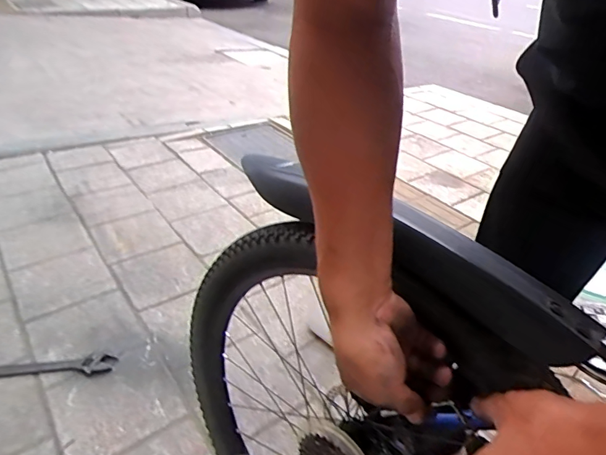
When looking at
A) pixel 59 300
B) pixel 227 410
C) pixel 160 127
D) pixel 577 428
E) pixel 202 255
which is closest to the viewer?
pixel 577 428

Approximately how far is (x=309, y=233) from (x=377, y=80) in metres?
0.210

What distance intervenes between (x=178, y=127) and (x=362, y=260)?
214.8 cm

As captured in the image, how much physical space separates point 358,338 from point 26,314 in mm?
1114

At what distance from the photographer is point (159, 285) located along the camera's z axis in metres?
1.310

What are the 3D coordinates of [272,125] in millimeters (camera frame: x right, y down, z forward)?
(-151, -519, 2244)

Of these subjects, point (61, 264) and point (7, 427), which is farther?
point (61, 264)

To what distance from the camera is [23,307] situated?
119.7 cm

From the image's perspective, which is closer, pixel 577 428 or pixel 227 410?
pixel 577 428

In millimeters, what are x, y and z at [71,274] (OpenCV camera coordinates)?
(-659, 135, 1303)

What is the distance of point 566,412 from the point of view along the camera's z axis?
0.263 metres

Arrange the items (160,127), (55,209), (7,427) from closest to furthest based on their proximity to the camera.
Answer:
(7,427)
(55,209)
(160,127)

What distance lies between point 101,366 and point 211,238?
570 millimetres

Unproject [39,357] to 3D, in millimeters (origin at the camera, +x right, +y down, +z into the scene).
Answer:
(-615, 305, 1072)

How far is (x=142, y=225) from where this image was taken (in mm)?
1534

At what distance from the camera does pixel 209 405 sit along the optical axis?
778mm

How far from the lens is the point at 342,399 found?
63.6 centimetres

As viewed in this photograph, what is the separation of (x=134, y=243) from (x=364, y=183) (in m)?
1.243

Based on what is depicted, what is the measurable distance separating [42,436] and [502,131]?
259.4 cm

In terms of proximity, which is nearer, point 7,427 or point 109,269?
point 7,427

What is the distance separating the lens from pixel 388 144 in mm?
353

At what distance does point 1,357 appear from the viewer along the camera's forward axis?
1.070 meters

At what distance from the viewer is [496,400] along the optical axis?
1.102 ft
